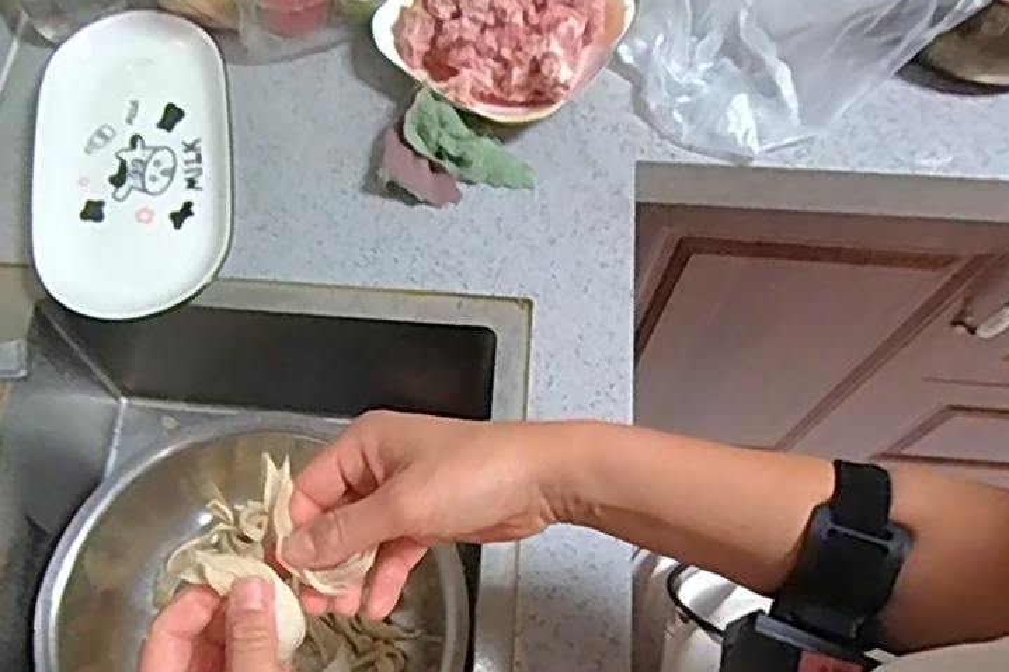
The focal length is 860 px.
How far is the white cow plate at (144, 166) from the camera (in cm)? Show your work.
Endpoints: (128, 11), (127, 322)
Actual size ≈ 24.3 cm
Size in the image = sqrt((128 - 127)^2 + (322 - 11)^2) = 311 px
Depth = focal length * actual size / size in the image = 860 * 24.3 / 311 = 67.2 cm
